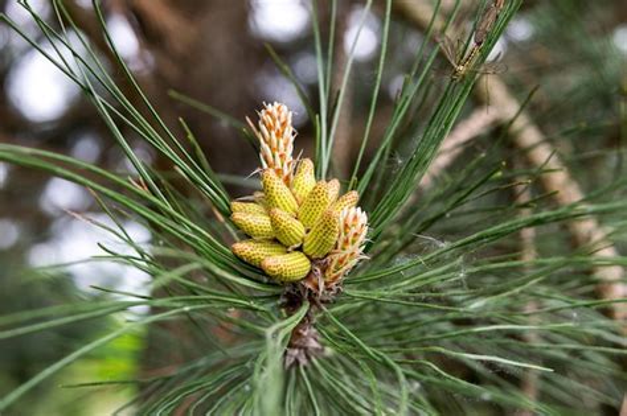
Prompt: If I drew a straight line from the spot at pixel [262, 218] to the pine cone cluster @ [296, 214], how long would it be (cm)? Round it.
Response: around 1 centimetre

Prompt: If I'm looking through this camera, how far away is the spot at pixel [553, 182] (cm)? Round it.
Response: around 45 centimetres

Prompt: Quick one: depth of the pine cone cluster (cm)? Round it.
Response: around 33 centimetres

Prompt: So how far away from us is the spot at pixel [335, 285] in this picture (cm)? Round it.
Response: around 33 centimetres

